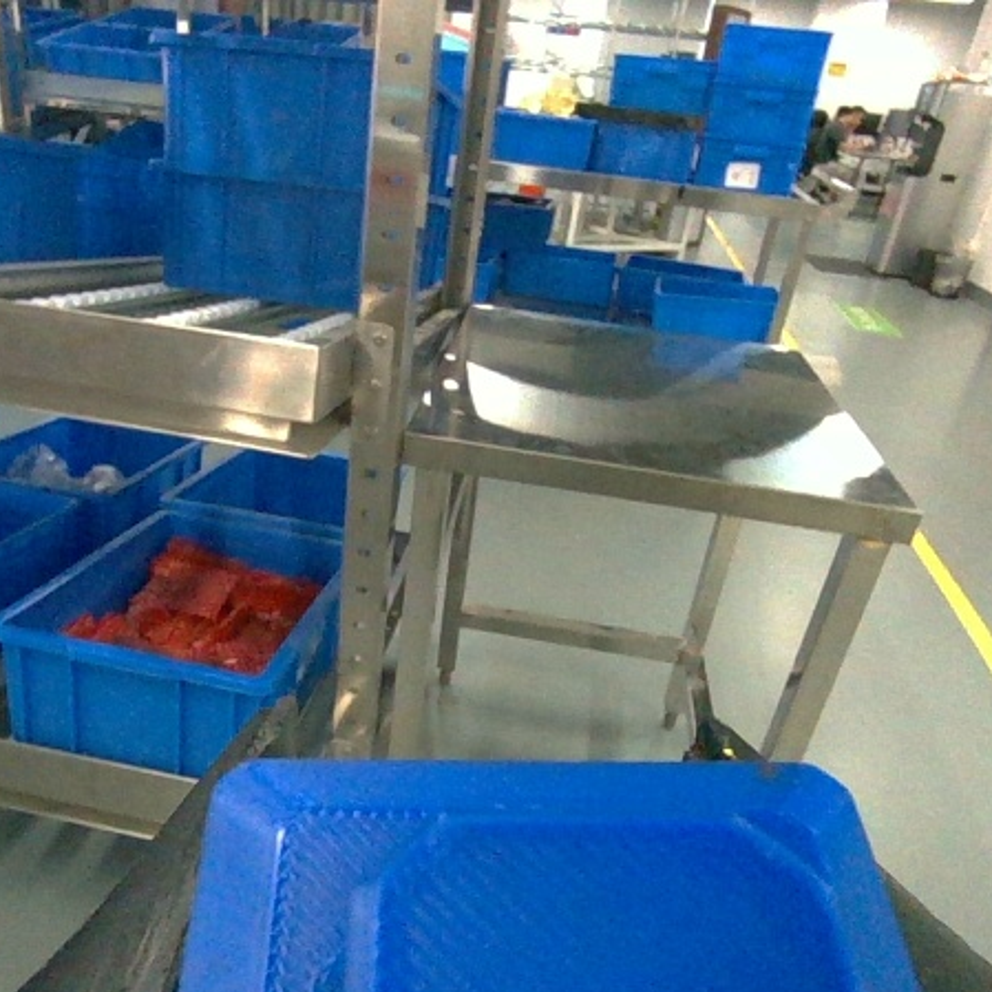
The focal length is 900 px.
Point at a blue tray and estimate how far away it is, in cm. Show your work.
Position in the image: (551, 917)
Edges: (193, 909), (891, 909)
Apparent span = 891 - 193 = 698 px
Real span ≈ 5.1 cm
Distance = focal length * real span / apparent span = 900 * 5.1 / 698 = 6.6 cm
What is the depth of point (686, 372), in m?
1.273
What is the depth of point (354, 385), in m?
0.908
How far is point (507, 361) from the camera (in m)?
1.236
